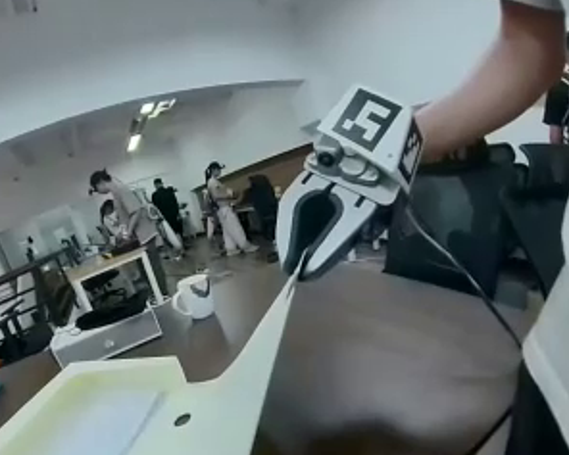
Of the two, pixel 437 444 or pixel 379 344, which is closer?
pixel 437 444

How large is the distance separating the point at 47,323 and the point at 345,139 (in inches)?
107.91

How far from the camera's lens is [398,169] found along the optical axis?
11.44 inches

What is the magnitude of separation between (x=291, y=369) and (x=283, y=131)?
4.111 m

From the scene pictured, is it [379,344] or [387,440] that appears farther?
[379,344]

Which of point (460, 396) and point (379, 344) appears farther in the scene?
point (379, 344)

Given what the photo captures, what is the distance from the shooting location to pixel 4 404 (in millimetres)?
343

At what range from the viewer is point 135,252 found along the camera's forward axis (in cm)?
257.4

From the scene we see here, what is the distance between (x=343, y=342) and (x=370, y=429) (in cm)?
19.1

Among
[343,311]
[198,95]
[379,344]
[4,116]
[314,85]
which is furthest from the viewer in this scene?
[314,85]

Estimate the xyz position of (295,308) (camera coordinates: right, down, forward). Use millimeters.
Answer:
(27, 172, 627)

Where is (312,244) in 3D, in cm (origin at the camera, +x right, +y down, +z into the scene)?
(2.8, 1.7, 30.6)

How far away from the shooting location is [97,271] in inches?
90.01

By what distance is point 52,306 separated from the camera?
2.184 metres

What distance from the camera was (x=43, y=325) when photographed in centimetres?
178.2

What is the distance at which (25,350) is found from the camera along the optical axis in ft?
4.474

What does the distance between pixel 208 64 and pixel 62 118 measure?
1.582 m

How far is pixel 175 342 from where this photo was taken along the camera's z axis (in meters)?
0.545

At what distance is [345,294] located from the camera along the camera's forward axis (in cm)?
65.9

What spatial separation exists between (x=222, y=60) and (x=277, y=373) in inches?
137.13

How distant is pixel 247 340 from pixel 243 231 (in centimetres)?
455.7

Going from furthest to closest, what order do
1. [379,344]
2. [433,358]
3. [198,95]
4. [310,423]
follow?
[198,95] → [379,344] → [433,358] → [310,423]

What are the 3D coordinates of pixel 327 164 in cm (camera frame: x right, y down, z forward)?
(4.6, -6.7, 32.8)
